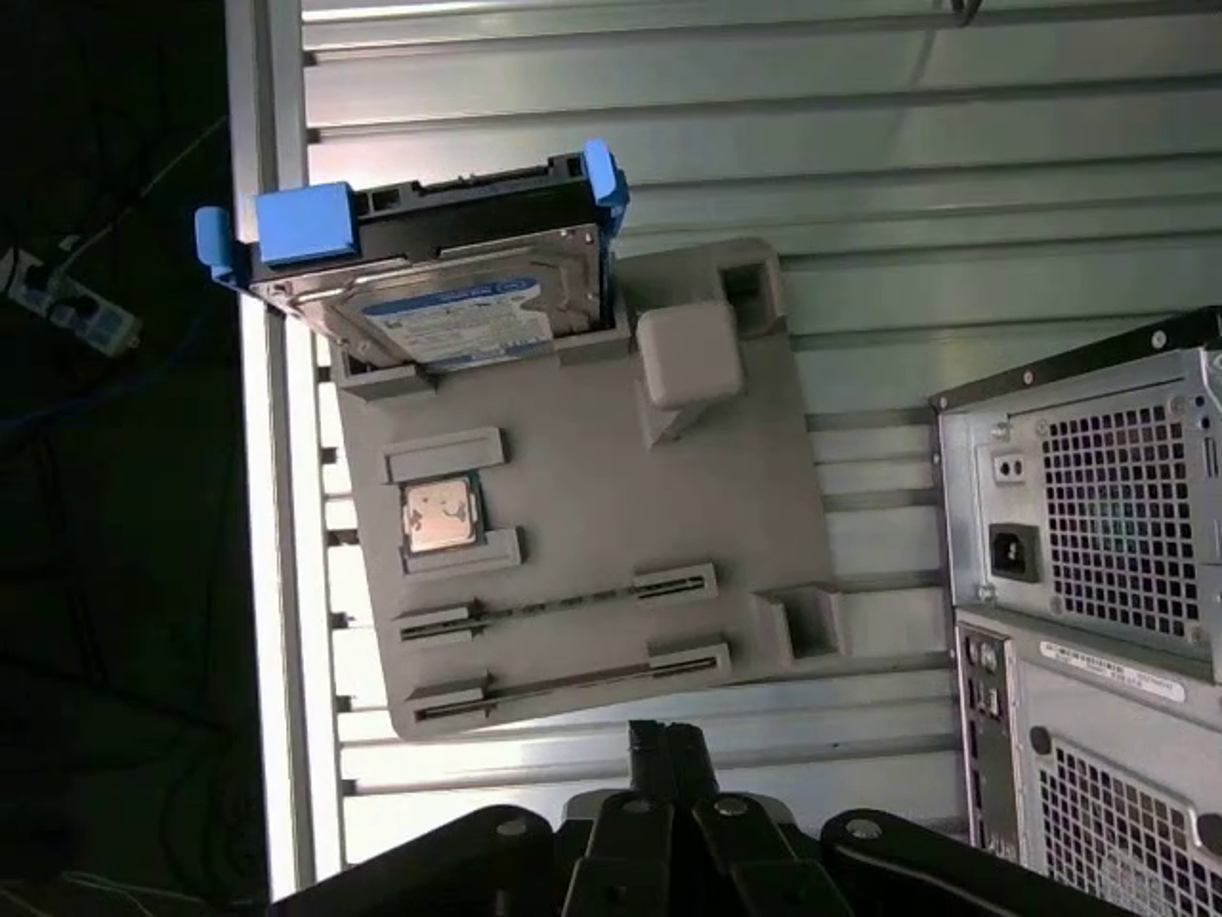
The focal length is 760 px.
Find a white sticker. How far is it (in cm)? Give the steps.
Position in the image: (472, 325)
Opposite edges: (393, 340), (540, 313)
Size in pixels = sqrt((540 - 393)**2 + (340 - 313)**2) = 149 px
Physical size ~ 5.7 cm
Distance = focal length * physical size / size in pixels = 760 * 5.7 / 149 = 29.1 cm
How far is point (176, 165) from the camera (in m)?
1.192
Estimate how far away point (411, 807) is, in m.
0.359
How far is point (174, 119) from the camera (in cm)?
119.5
